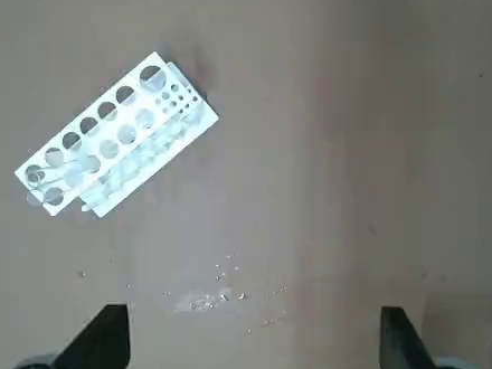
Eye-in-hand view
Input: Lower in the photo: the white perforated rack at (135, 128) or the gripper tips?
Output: The gripper tips.
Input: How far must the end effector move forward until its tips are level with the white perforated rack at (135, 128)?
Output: 355 mm.
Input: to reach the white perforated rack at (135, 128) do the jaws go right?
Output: No.
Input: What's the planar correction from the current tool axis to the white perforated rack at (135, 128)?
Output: Left 166 mm, up 58 mm.
